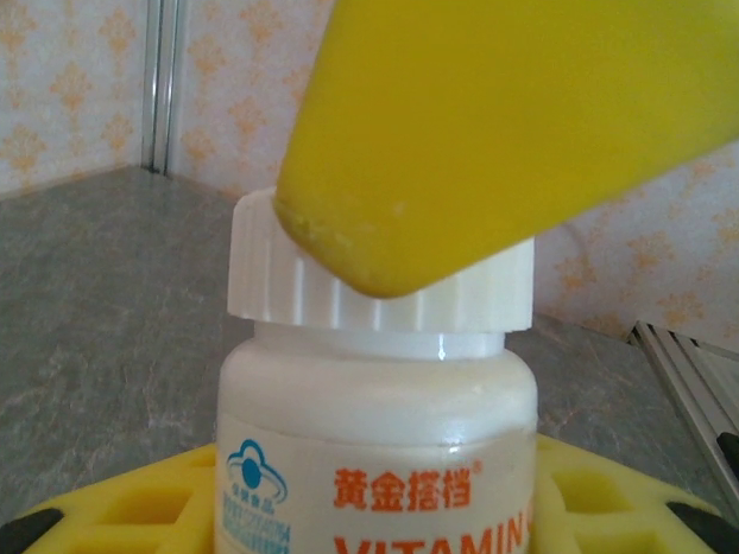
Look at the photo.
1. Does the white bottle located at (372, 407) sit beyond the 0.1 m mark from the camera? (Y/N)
N
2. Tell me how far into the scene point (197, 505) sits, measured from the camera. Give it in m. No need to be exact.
0.06 m
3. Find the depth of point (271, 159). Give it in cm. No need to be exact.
67 cm
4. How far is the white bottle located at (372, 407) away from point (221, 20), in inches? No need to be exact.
27 in
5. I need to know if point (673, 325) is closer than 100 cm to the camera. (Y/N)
Y
